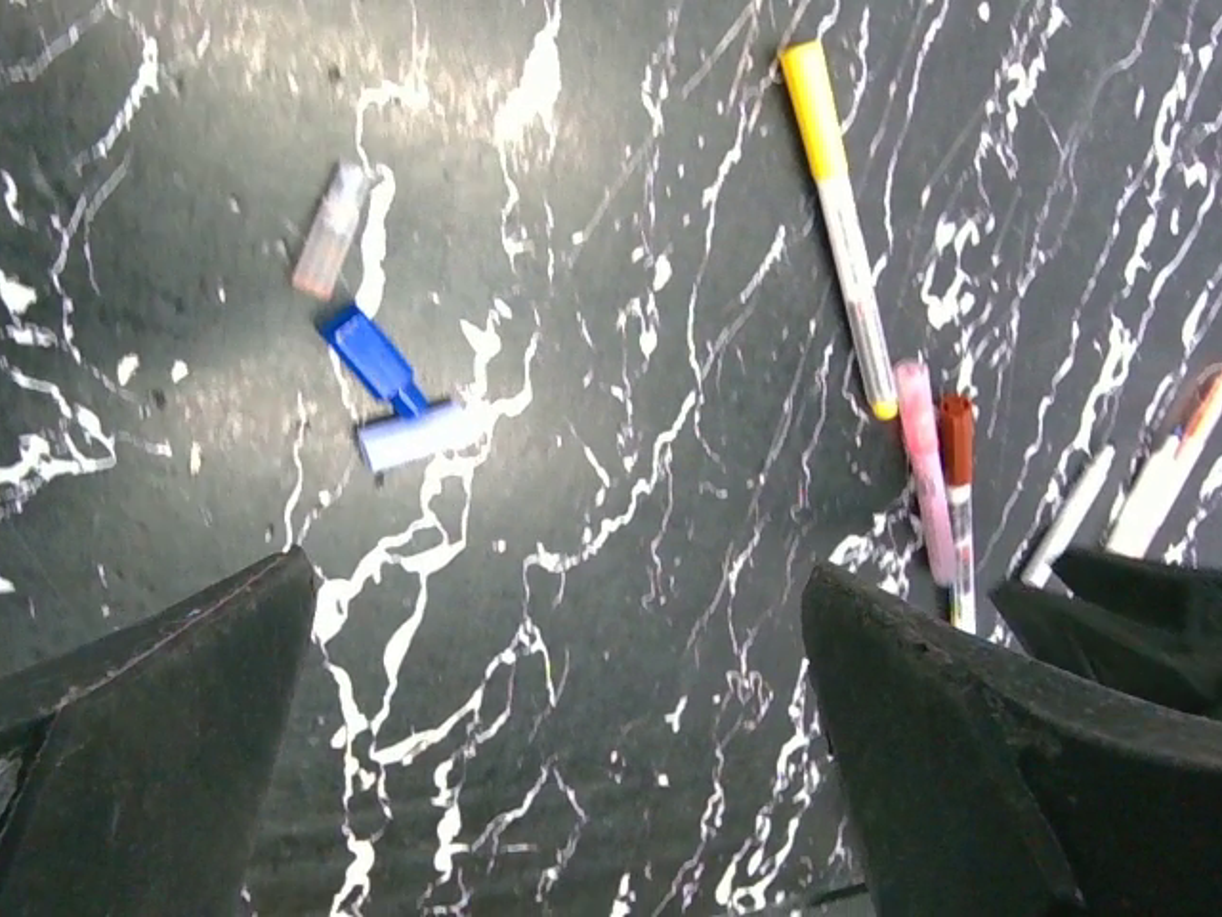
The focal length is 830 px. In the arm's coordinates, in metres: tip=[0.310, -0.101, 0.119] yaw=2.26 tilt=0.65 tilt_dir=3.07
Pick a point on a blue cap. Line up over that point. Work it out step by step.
Blue cap: pixel (356, 339)
Where the gripper would land: (395, 404)
Offset right in the picture ≈ -0.010 m
Offset up in the picture ≈ 0.021 m
Picture right, in the arm's axes = (cos(yaw), sin(yaw)) = (cos(2.26), sin(2.26)) = (-0.636, 0.772)
Picture up, in the arm's axes = (-sin(yaw), cos(yaw)) = (-0.772, -0.636)
Move = offset right × picture right + offset up × picture up = -0.010 × (-0.636, 0.772) + 0.021 × (-0.772, -0.636) = (-0.010, -0.021) m
New position = tip + move = (0.310, -0.101) + (-0.010, -0.021) = (0.300, -0.122) m
Distance to move = √((-0.010)² + (-0.021)²) = 0.023 m
Lined up to begin with (within 0.02 m)? 0.023 ≥ 0.02, so no
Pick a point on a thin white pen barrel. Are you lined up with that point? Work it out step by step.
Thin white pen barrel: pixel (850, 258)
Where the gripper would land: (395, 404)
Offset right in the picture ≈ 0.158 m
Offset up in the picture ≈ 0.028 m
Picture right, in the arm's axes = (cos(yaw), sin(yaw)) = (cos(2.26), sin(2.26)) = (-0.636, 0.772)
Picture up, in the arm's axes = (-sin(yaw), cos(yaw)) = (-0.772, -0.636)
Move = offset right × picture right + offset up × picture up = 0.158 × (-0.636, 0.772) + 0.028 × (-0.772, -0.636) = (-0.122, 0.104) m
New position = tip + move = (0.310, -0.101) + (-0.122, 0.104) = (0.188, 0.003) m
Distance to move = √((-0.122)² + 0.104²) = 0.160 m
Lined up (within 0.02 m)? 0.160 ≥ 0.02, so no
